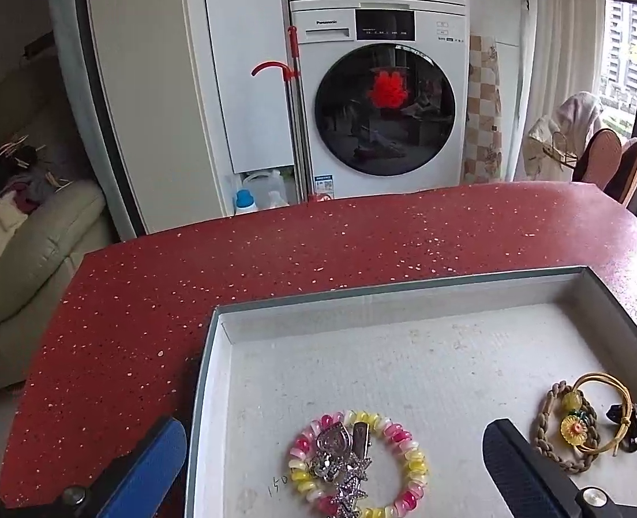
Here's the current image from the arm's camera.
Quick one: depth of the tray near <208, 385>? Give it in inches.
7.3
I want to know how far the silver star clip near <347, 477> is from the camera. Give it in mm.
147
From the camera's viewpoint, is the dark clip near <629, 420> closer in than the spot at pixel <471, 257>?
yep
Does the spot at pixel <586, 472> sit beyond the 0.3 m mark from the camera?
nope
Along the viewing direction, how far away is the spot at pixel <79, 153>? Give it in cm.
97.0
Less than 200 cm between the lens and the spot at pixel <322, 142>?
yep
